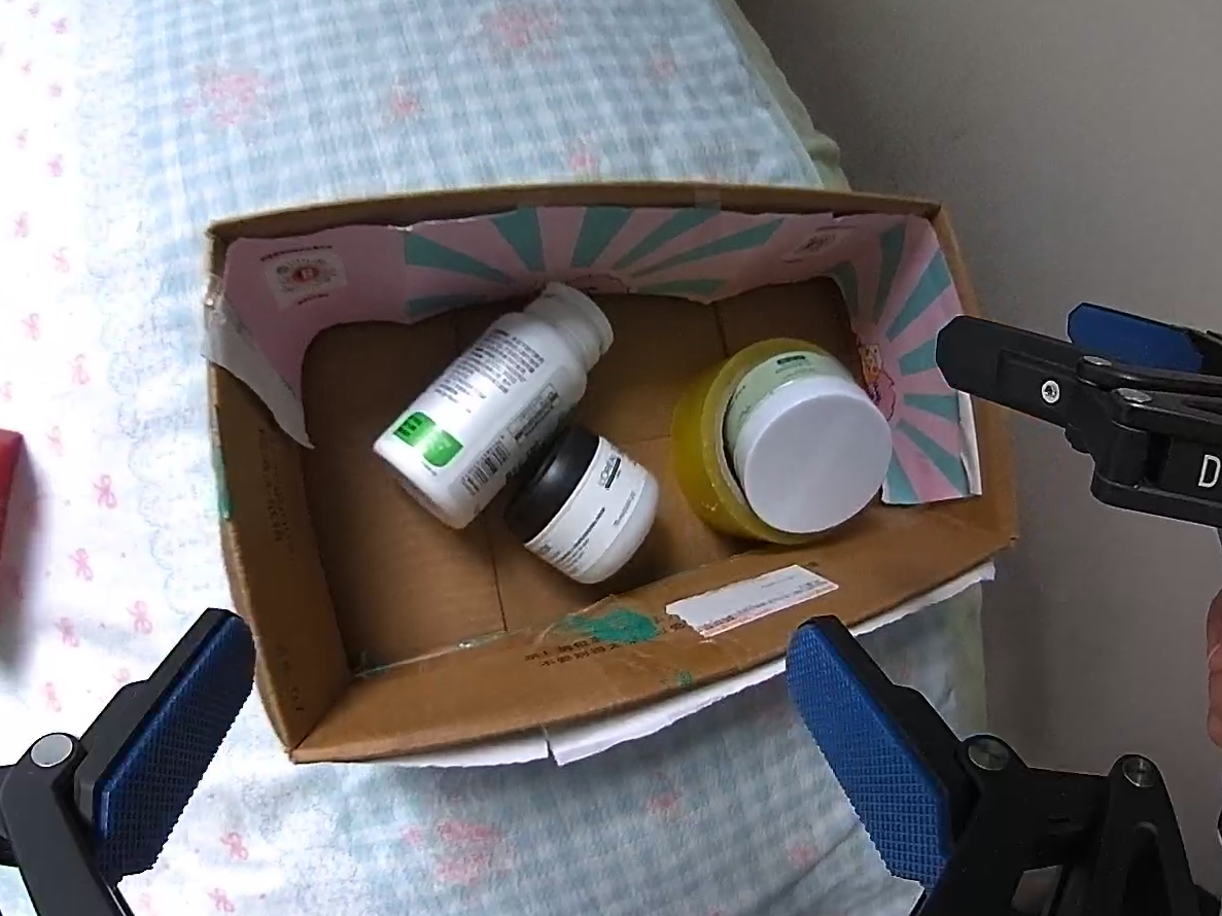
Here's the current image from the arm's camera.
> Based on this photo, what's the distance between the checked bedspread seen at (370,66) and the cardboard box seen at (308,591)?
That's roughly 11 in.
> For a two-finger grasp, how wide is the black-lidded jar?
Roughly 2 in.
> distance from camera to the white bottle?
About 9 in.
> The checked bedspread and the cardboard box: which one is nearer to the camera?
The cardboard box is closest.
